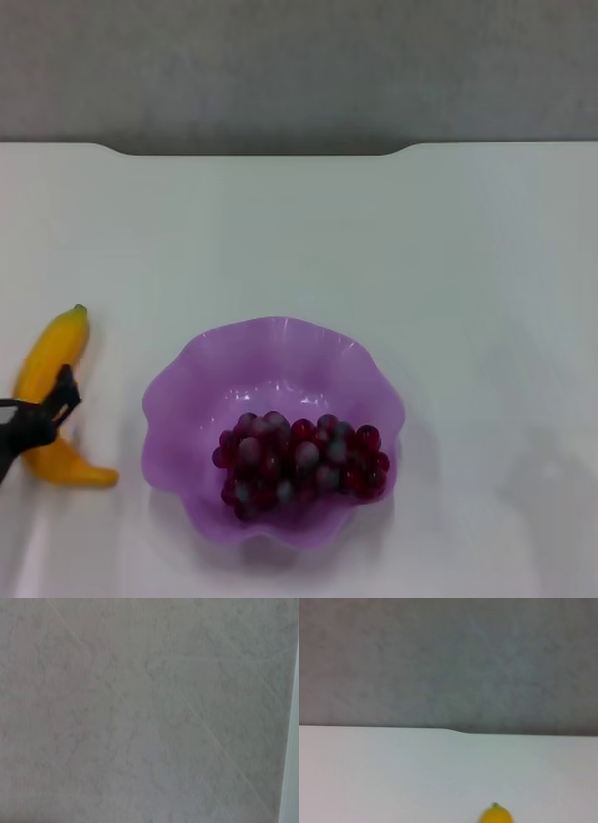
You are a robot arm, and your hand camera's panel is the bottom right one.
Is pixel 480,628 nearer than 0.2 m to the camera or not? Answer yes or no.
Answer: No.
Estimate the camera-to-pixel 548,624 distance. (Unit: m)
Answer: Roughly 0.512 m.
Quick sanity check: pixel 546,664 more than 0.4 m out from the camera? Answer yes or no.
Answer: Yes.
